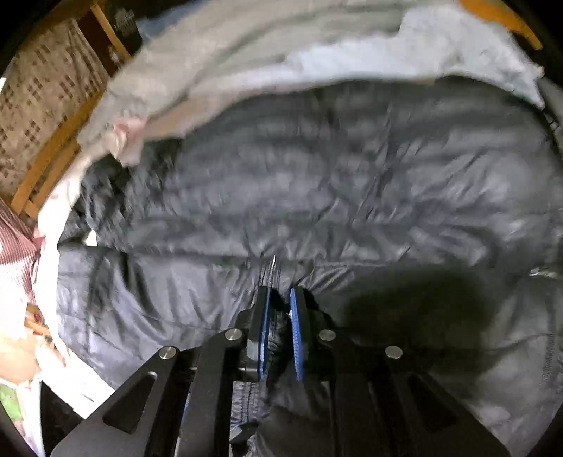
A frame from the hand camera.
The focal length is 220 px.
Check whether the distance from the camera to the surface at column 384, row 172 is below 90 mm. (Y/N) N
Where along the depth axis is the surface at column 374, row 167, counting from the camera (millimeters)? The depth is 158 mm.
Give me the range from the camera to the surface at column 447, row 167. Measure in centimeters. Roughly 13.3 cm from the viewpoint.
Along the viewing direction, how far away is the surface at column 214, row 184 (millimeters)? 203 mm.
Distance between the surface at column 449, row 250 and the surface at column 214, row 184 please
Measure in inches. 8.3 in
